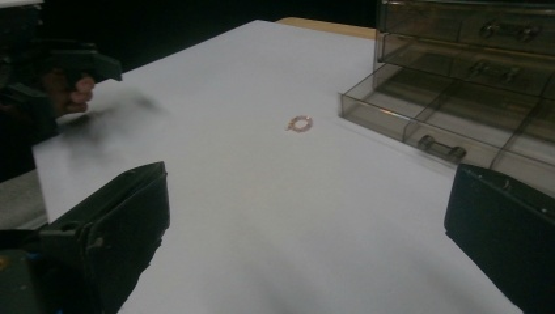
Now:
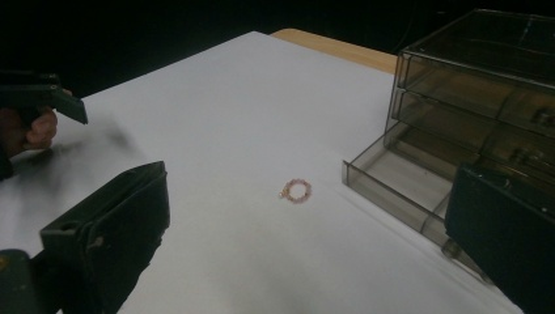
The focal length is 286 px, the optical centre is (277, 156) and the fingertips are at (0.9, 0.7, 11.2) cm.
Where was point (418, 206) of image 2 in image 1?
[399, 115]
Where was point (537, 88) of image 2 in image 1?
[487, 7]
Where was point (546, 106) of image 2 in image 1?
[490, 20]
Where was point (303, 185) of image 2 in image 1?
[305, 119]
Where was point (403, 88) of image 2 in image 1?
[385, 32]
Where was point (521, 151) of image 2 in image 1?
[477, 65]
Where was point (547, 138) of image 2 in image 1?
[493, 48]
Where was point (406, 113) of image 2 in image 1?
[389, 56]
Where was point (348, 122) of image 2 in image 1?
[343, 76]
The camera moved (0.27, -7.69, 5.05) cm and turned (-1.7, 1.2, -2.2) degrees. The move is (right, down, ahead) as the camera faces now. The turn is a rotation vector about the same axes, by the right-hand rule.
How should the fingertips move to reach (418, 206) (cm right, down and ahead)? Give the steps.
In image 1: (399, 115)
Lens distortion: small
With the camera's turn undone = (399, 115) rotated by (1.7, -1.2, 2.2) degrees = (394, 111)
Disparity in y = 111 − 206 = -95 px
Pixels from centre = 111 − 156 = -45 px
Depth = (focal length × move down − pixels from centre × move ahead) ÷ disparity = (286 × (-7.69) − (-45) × 5.05) ÷ (-95) = (-2199.34 − (-227.25)) ÷ (-95) = -1972.09 ÷ (-95) = 20.8 cm
Right of the camera = (x − centre x) × depth ÷ focal length = (418 − 277) × 20.8 ÷ 286 = 10.3 cm
Down from the camera = (y − centre y) × depth ÷ focal length = (206 − 156) × 20.8 ÷ 286 = 3.6 cm
From the fingertips = (right, down, depth) − fingertips = (10.3, 3.6, 20.8) − (0.9, 0.7, 11.2) = (9.4, 2.9, 9.6) cm
Is that point where the fingertips would close? no
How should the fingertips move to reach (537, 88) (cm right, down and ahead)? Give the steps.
In image 1: (487, 7)
Lens distortion: small
With the camera's turn undone = (487, 7) rotated by (1.7, -1.2, 2.2) degrees = (487, 7)
Disparity in y = 7 − 88 = -81 px
Pixels from centre = 7 − 156 = -149 px
Depth = (focal length × move down − pixels from centre × move ahead) ÷ disparity = (286 × (-7.69) − (-149) × 5.05) ÷ (-81) = (-2199.34 − (-752.45)) ÷ (-81) = -1446.89 ÷ (-81) = 17.9 cm
Right of the camera ≈ 16.5 cm
Down from the camera ≈ -4.3 cm
From the fingertips = (right, down, depth) − fingertips = (16.5, -4.3, 17.9) − (0.9, 0.7, 11.2) = (15.6, -5.0, 6.7) cm
Is that point where the fingertips would close? no
